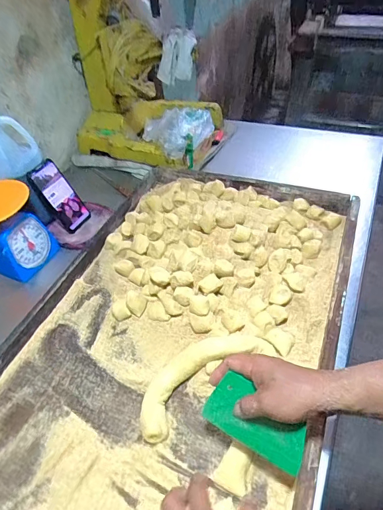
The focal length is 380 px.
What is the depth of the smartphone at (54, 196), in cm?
90.2
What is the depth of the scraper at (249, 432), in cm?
46.7
